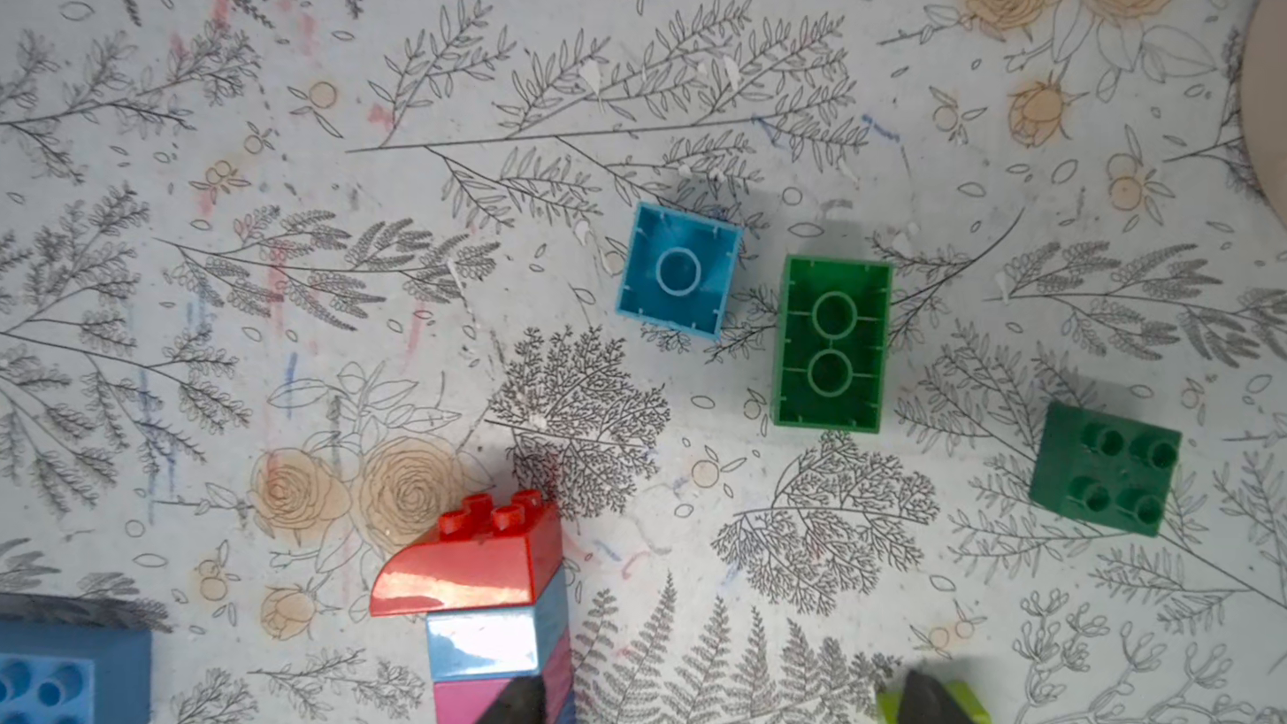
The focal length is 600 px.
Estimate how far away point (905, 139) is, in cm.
19.6
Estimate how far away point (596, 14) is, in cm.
19.4
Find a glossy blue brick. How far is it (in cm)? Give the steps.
Pixel: (679, 265)
Edge pixels: (627, 259), (730, 282)
Size in the image = √((730 - 627)² + (282 - 259)²) = 106 px
Real size ≈ 3.1 cm
Depth = focal length × real size / size in the image = 600 × 3.1 / 106 = 17.5 cm
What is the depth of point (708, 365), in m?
0.199
